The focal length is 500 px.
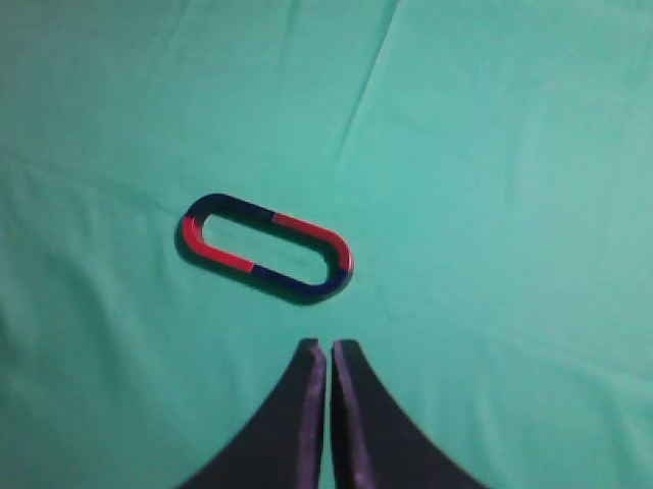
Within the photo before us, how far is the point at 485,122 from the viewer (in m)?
0.462

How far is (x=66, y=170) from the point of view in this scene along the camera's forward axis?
0.540 meters

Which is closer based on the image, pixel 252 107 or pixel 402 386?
pixel 402 386

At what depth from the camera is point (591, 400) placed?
0.393m

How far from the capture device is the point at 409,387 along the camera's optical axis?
1.376 feet

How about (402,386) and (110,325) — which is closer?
(402,386)

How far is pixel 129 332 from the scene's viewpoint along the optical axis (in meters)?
0.478

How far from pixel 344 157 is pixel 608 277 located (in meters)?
0.249

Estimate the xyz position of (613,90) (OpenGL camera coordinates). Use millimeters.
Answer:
(252, 121, -447)

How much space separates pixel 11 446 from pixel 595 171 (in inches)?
22.96

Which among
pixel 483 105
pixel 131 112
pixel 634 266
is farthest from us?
pixel 131 112

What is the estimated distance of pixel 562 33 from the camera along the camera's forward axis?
0.468 metres

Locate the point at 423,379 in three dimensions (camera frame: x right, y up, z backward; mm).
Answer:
(79, -128, -419)

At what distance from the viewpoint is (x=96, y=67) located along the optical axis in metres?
0.568

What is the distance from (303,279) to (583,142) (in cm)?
27.5

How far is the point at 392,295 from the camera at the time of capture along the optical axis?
441 mm

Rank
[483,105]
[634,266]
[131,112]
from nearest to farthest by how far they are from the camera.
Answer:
[634,266], [483,105], [131,112]

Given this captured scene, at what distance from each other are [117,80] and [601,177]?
1.633 feet

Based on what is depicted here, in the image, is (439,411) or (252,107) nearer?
(439,411)

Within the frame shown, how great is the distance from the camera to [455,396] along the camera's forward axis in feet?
1.349

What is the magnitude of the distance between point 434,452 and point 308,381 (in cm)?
2.8

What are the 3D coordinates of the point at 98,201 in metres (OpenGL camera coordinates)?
(-0.239, 0.026, -0.524)

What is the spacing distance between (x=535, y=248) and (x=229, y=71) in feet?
1.151
